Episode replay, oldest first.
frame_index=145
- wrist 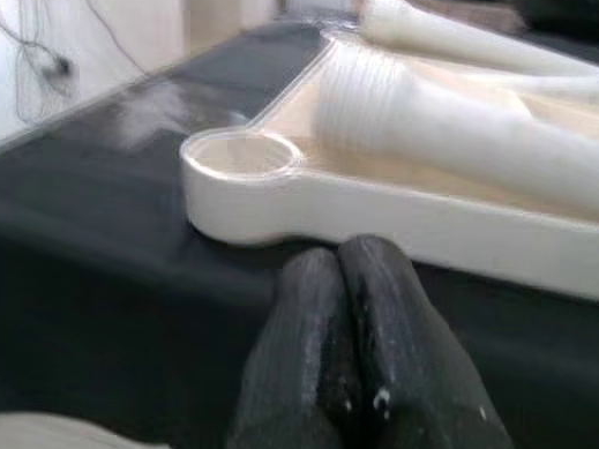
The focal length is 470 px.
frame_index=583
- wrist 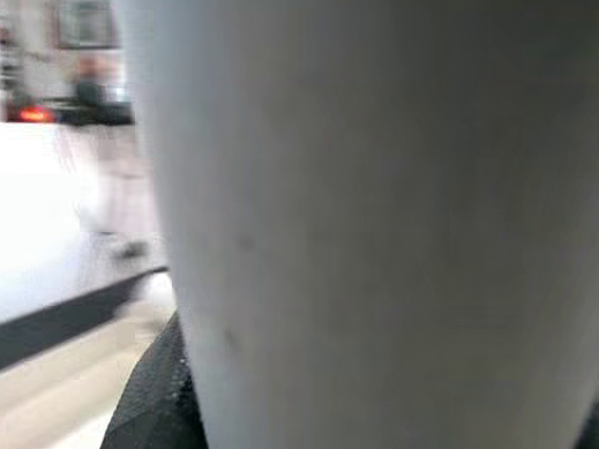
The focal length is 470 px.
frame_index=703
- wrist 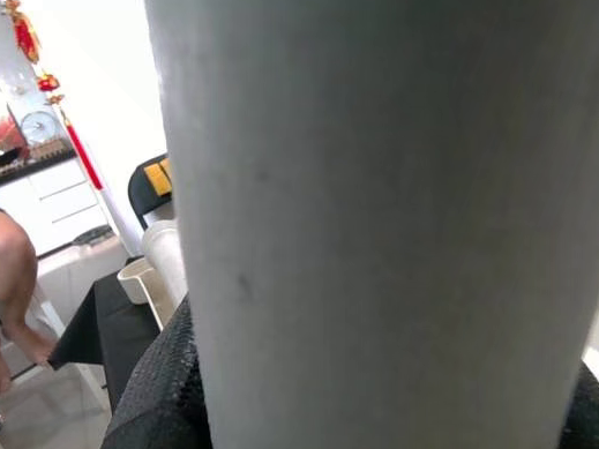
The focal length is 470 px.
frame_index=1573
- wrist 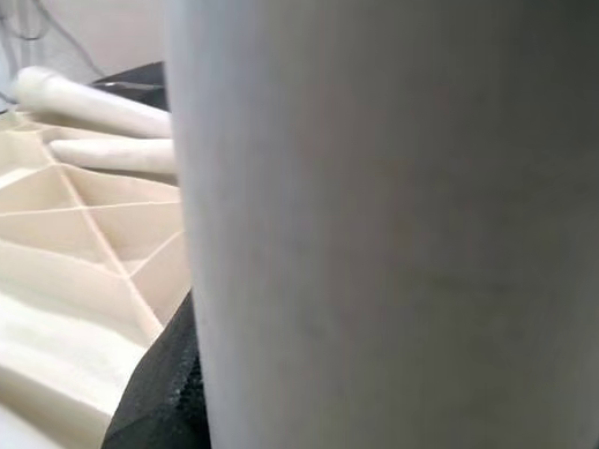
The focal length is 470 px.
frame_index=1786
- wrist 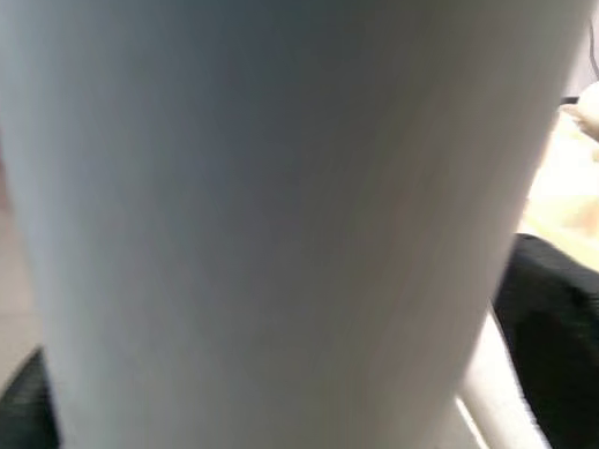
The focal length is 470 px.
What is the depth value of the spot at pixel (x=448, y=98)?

46 millimetres

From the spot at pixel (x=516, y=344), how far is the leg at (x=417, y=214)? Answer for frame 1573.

20 millimetres

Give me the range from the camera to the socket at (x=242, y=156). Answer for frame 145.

197 millimetres

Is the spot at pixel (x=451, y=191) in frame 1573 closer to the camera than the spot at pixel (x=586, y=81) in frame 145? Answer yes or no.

yes

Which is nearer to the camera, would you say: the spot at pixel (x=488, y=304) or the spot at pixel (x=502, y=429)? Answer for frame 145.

the spot at pixel (x=502, y=429)

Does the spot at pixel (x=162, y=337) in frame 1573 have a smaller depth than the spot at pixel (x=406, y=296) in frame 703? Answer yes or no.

no

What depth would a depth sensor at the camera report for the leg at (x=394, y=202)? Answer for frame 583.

49 millimetres

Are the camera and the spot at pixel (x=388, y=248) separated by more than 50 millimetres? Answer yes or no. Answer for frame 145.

yes

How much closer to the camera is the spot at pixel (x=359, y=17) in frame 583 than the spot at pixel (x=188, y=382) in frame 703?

21 millimetres

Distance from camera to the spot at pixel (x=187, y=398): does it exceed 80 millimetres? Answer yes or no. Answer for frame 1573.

no

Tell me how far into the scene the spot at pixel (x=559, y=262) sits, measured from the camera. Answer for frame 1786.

74 millimetres

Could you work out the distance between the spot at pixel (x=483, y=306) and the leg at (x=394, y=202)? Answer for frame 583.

16 millimetres

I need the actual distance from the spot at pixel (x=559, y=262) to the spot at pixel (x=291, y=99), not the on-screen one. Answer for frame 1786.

54 millimetres

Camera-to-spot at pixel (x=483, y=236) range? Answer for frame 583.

50 millimetres

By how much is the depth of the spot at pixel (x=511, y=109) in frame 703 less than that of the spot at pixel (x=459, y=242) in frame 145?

128 millimetres

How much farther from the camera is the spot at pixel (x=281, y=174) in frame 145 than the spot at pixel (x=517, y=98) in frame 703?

126 millimetres

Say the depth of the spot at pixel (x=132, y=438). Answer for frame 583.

64 millimetres

